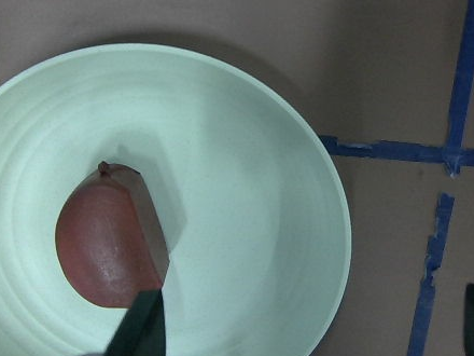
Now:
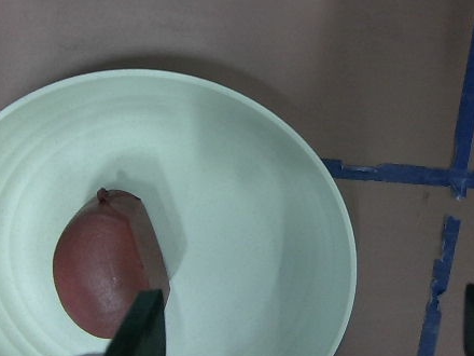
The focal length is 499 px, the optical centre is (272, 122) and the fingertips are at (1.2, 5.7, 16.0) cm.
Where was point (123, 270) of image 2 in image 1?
[124, 240]
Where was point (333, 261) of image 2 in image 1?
[328, 236]
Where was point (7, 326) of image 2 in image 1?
[9, 297]
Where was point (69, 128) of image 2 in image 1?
[70, 103]
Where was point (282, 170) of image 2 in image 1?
[280, 148]
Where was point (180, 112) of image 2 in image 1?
[180, 88]
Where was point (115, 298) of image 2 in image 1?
[117, 267]
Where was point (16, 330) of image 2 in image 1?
[18, 301]
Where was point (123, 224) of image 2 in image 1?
[124, 196]
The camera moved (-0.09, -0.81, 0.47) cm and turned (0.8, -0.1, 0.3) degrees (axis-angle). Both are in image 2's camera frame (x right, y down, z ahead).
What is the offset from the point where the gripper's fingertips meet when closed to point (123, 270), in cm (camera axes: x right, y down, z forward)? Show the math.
Same point in image 1: (124, 240)
Lens distortion: small
With the camera's turn undone = (124, 240) rotated by (-0.8, 0.1, -0.3) degrees = (125, 248)
Parallax in y = 248 − 270 = -22 px
Pixels from centre = 248 − 122 = 126 px
Depth = (focal length × move down − pixels from centre × move ahead) ÷ parallax = (499 × (-0.81) − 126 × 0.47) ÷ (-22) = (-404.19 − 59.22) ÷ (-22) = -463.41 ÷ (-22) = 21.1 cm
Right of the camera = (x − centre x) × depth ÷ focal length = (123 − 272) × 21.1 ÷ 499 = -6.3 cm
Down from the camera = (y − centre y) × depth ÷ focal length = (270 − 122) × 21.1 ÷ 499 = 6.3 cm
Offset = (right, down, depth) − fingertips = (-6.3, 6.3, 21.1) − (1.2, 5.7, 16.0) = (-7.5, 0.6, 5.1) cm
If I closed now, would that point be between the fingertips? no
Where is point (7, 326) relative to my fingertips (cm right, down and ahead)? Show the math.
Same point in image 1: (9, 297)
Lens distortion: small
With the camera's turn undone = (9, 297) rotated by (-0.8, 0.1, -0.3) degrees = (10, 306)
Parallax in y = 306 − 326 = -20 px
Pixels from centre = 306 − 122 = 184 px
Depth = (focal length × move down − pixels from centre × move ahead) ÷ parallax = (499 × (-0.81) − 184 × 0.47) ÷ (-20) = (-404.19 − 86.48) ÷ (-20) = -490.67 ÷ (-20) = 24.5 cm
Right of the camera = (x − centre x) × depth ÷ focal length = (7 − 272) × 24.5 ÷ 499 = -13.0 cm
Down from the camera = (y − centre y) × depth ÷ focal length = (326 − 122) × 24.5 ÷ 499 = 10.0 cm
Offset = (right, down, depth) − fingertips = (-13.0, 10.0, 24.5) − (1.2, 5.7, 16.0) = (-14.2, 4.3, 8.5) cm
If I closed now, would that point be between the fingertips? no
